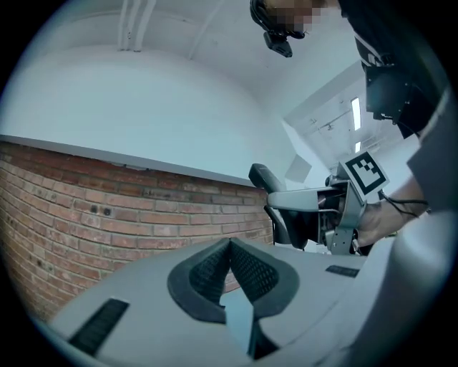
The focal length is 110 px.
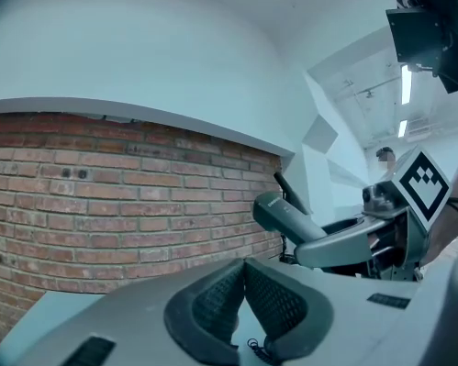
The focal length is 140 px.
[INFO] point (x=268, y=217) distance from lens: 6.5 in
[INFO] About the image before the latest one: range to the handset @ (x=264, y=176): 7.8 in
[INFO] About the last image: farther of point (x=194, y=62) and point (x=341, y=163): Point (x=341, y=163)
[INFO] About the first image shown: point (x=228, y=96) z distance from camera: 38.0 in
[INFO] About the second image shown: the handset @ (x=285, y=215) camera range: 6.2 in
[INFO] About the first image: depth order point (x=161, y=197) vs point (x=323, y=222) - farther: Point (x=161, y=197)
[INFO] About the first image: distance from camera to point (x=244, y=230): 26.7 in
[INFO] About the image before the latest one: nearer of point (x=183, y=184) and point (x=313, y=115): Point (x=183, y=184)
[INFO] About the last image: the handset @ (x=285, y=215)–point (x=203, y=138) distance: 24.0 in
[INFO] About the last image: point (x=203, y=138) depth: 26.5 in
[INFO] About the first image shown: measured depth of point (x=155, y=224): 16.7 in
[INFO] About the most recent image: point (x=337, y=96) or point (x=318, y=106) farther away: Point (x=337, y=96)
